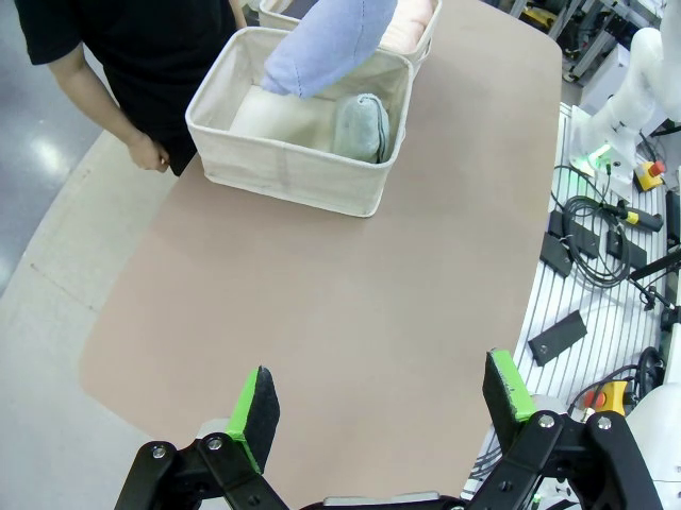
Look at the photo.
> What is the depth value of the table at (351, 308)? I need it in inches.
It's 21 inches away.
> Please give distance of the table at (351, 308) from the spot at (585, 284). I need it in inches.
Around 23 inches, point to point.
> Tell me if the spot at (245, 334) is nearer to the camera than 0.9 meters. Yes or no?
Yes
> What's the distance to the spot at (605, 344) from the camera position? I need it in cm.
That's 72 centimeters.
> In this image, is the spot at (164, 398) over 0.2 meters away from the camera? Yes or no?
Yes
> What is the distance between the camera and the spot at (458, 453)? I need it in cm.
The camera is 49 centimeters from the spot at (458, 453).
